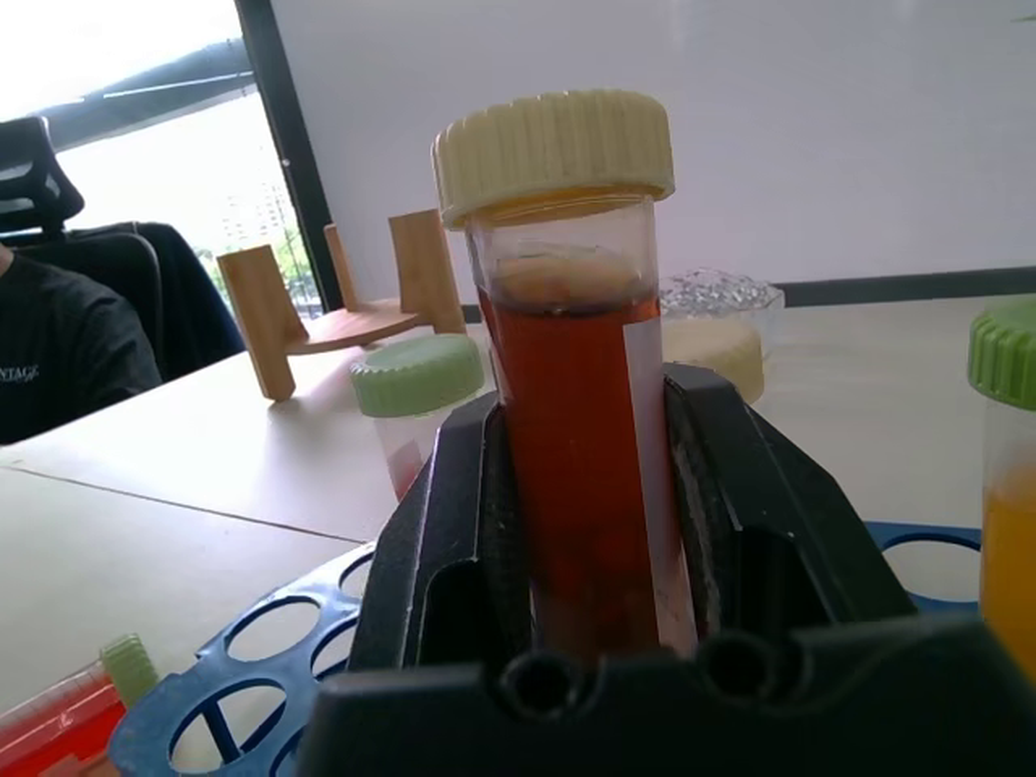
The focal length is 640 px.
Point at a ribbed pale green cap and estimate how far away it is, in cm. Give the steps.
Pixel: (415, 376)
Edge pixels: (355, 388), (480, 363)
Span in pixels = √((480 - 355)² + (388 - 363)²) = 127 px
Actual span ≈ 3.4 cm
Distance from the camera = focal length · actual span / span in pixels = 640 · 3.4 / 127 = 17.1 cm
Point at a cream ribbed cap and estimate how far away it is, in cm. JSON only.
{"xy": [552, 141], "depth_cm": 7.1}
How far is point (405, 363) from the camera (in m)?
0.160
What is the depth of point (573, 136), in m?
0.071
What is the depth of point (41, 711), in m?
0.206
